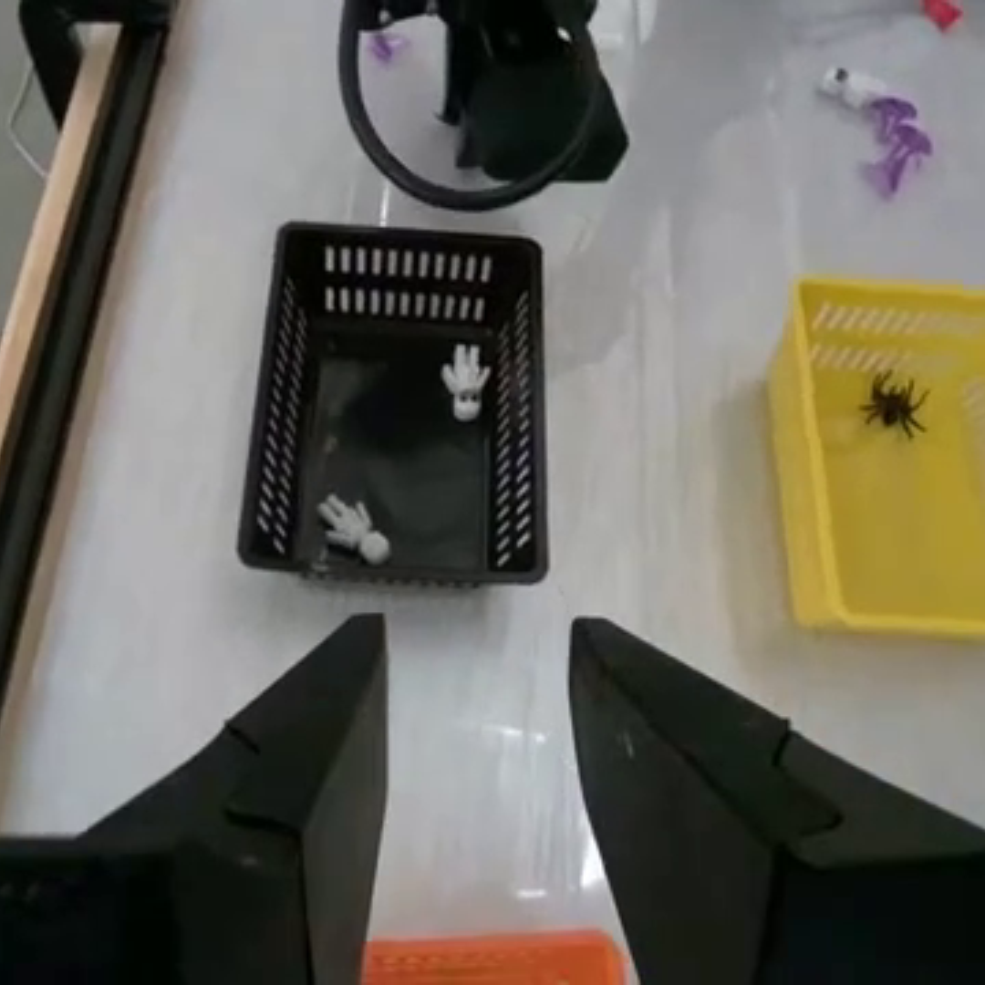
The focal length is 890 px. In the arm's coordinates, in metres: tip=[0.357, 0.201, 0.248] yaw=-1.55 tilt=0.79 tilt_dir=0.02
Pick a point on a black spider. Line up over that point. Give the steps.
Black spider: pixel (890, 406)
Going straight down, the gripper lands at: (432, 832)
Gap right in the image ≈ 0.216 m
Gap up in the image ≈ 0.186 m
Image right, in the arm's axes = (cos(yaw), sin(yaw)) = (cos(-1.55), sin(-1.55)) = (0.021, -1.000)
Image up, in the arm's axes = (-sin(yaw), cos(yaw)) = (1.000, 0.021)
Move = gap right * image right + gap up * image up = 0.216 * (0.021, -1.000) + 0.186 * (1.000, 0.021) = (0.191, -0.212) m
New position = tip + move = (0.357, 0.201) + (0.191, -0.212) = (0.548, -0.011) m
Length of the move = sqrt(0.191^2 + (-0.212)^2) = 0.285 m
Lined up already (within 0.02 m)? 0.285 >= 0.02, so no
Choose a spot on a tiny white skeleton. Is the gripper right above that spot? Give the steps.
Tiny white skeleton: pixel (354, 534)
Going straight down, the gripper lands at: (432, 832)
Gap right in the image ≈ -0.031 m
Gap up in the image ≈ 0.116 m
Image right, in the arm's axes = (cos(yaw), sin(yaw)) = (cos(-1.55), sin(-1.55)) = (0.021, -1.000)
Image up, in the arm's axes = (-sin(yaw), cos(yaw)) = (1.000, 0.021)
Move = gap right * image right + gap up * image up = -0.031 * (0.021, -1.000) + 0.116 * (1.000, 0.021) = (0.115, 0.033) m
New position = tip + move = (0.357, 0.201) + (0.115, 0.033) = (0.472, 0.234) m
Length of the move = sqrt(0.115^2 + 0.033^2) = 0.120 m
Lined up (within 0.02 m)? 0.120 >= 0.02, so no
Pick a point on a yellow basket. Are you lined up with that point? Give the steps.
Yellow basket: pixel (945, 521)
Going straight down, the gripper lands at: (432, 832)
Gap right in the image ≈ 0.229 m
Gap up in the image ≈ 0.128 m
Image right, in the arm's axes = (cos(yaw), sin(yaw)) = (cos(-1.55), sin(-1.55)) = (0.021, -1.000)
Image up, in the arm's axes = (-sin(yaw), cos(yaw)) = (1.000, 0.021)
Move = gap right * image right + gap up * image up = 0.229 * (0.021, -1.000) + 0.128 * (1.000, 0.021) = (0.133, -0.226) m
New position = tip + move = (0.357, 0.201) + (0.133, -0.226) = (0.490, -0.025) m
Length of the move = sqrt(0.133^2 + (-0.226)^2) = 0.262 m
Lined up (within 0.02 m)? 0.262 >= 0.02, so no
